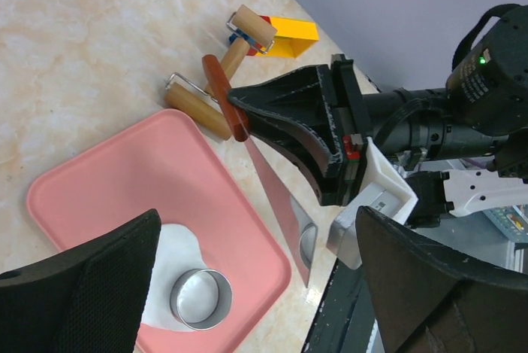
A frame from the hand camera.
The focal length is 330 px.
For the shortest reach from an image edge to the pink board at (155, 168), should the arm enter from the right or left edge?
left

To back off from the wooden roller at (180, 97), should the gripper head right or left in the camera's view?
right

